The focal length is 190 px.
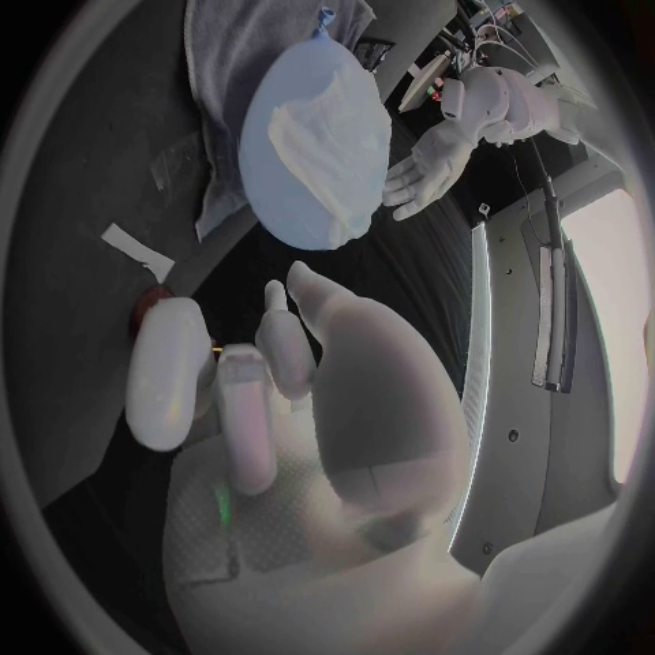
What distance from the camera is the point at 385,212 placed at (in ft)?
3.548

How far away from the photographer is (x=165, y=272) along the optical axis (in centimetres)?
19.8

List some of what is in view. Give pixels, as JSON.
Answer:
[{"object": "strip", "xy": [135, 251]}]

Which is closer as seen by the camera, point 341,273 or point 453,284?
point 341,273

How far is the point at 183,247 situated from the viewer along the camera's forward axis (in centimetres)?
20.8

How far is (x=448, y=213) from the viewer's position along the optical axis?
5.250ft

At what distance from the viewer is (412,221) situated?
1.206 m

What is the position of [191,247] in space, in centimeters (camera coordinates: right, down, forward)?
(-19.6, -9.6, 22.5)

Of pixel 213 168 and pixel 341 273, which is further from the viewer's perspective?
pixel 341 273

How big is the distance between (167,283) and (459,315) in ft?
6.142

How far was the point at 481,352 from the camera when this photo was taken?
1263mm

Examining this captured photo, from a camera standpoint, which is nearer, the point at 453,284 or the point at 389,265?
the point at 389,265

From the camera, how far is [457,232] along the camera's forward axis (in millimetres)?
1648

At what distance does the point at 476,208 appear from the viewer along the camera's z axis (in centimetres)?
178.8

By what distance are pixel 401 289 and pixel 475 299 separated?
4.104 ft

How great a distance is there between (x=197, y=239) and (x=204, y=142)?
128mm

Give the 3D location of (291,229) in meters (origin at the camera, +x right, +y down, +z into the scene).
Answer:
(-0.034, -0.086, 0.189)

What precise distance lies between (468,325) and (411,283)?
3.170 feet
